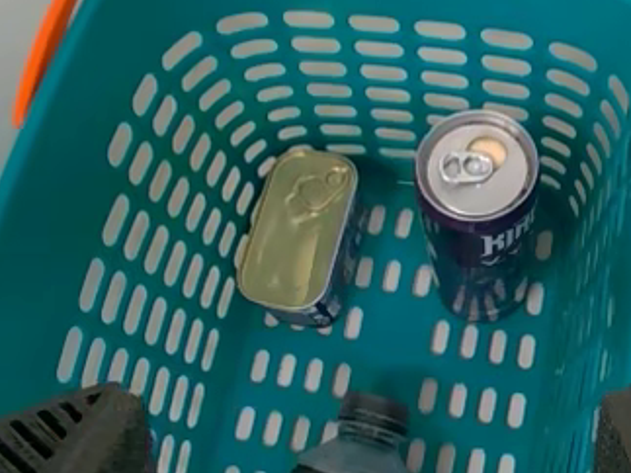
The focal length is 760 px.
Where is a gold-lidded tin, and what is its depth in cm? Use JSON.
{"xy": [297, 264], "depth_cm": 45.0}
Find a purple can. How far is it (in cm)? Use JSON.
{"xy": [475, 167], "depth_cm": 34.1}
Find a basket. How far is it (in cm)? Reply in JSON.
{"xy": [227, 43], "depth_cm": 40.2}
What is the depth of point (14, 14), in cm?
44.1
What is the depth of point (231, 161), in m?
0.46
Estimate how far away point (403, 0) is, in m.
0.37
